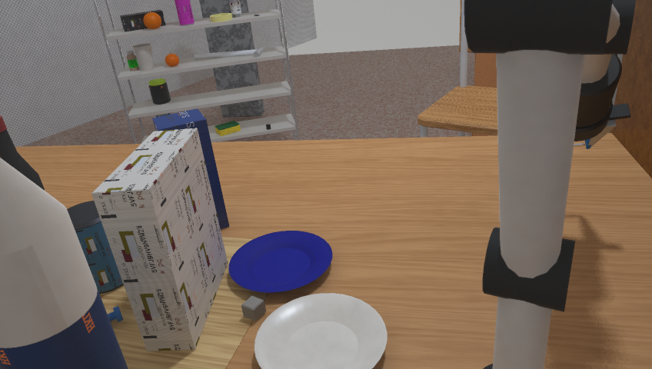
- spatial distance the block at (254, 308) to the box at (164, 237): 150 millimeters.
- spatial distance the plate at (280, 261) to the surface at (503, 31): 529 millimeters.
- spatial distance the surface at (336, 283) to the surface at (342, 350): 123 millimeters.
- spatial distance the surface at (159, 280) to the surface at (115, 259): 49 millimeters.
